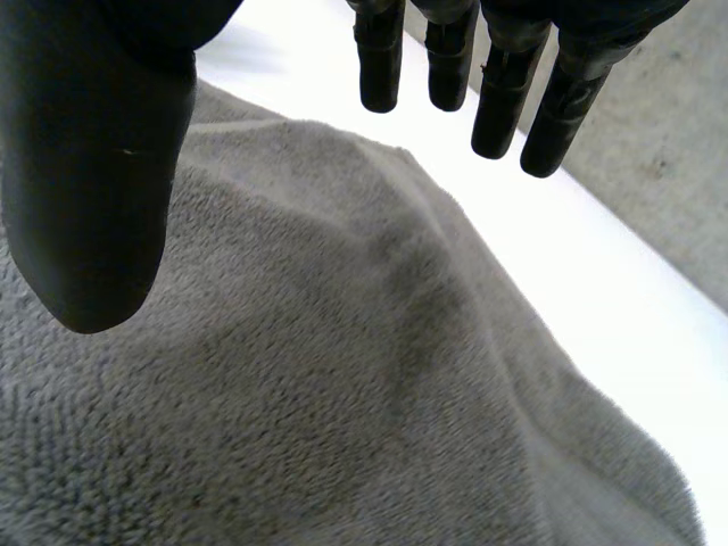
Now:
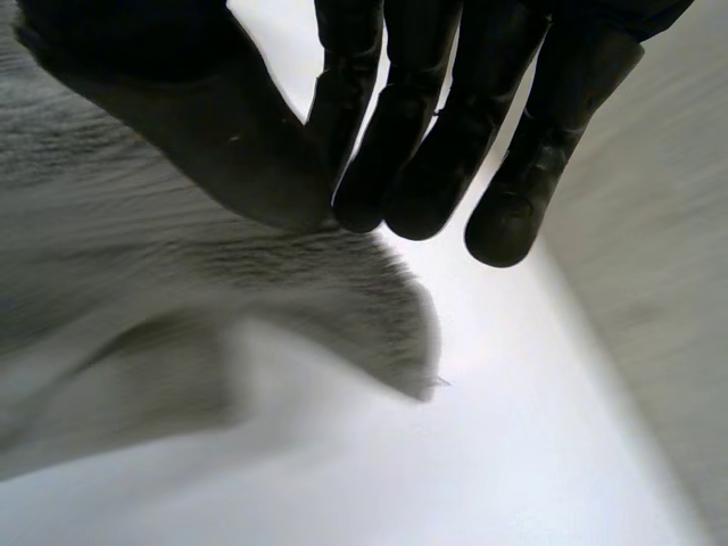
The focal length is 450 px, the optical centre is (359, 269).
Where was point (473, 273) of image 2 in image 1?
[487, 167]
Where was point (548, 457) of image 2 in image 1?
[617, 312]
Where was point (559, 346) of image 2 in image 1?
[586, 221]
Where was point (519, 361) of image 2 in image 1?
[557, 235]
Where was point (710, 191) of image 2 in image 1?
[685, 30]
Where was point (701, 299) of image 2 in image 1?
[706, 136]
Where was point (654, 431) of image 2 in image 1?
[699, 279]
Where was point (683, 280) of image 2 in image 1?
[683, 124]
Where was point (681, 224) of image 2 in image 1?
[666, 72]
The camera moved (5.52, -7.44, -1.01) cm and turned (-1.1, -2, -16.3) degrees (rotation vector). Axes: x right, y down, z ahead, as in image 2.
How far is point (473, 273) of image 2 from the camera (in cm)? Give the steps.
Same point in image 1: (487, 167)
Lens distortion: small
Corrected for the turn = (487, 167) rotated by (1.1, 2, 16.3) degrees = (530, 200)
Disparity in y = 200 - 273 = -73 px
Pixels from centre = 200 - 269 = -69 px
Depth = (focal length * move down - pixels from centre * move ahead) / disparity = (450 * (-7.44) - (-69) * (-1.01)) / (-73) = (-3348 - 69.69) / (-73) = -3417.69 / (-73) = 46.8 cm
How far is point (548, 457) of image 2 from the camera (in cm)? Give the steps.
Same point in image 1: (617, 312)
Lens distortion: small
Corrected for the turn = (617, 312) rotated by (1.1, 2, 16.3) degrees = (615, 378)
Disparity in y = 378 - 457 = -79 px
Pixels from centre = 378 - 269 = 109 px
Depth = (focal length * move down - pixels from centre * move ahead) / disparity = (450 * (-7.44) - 109 * (-1.01)) / (-79) = (-3348 - (-110.09)) / (-79) = -3237.91 / (-79) = 41.0 cm
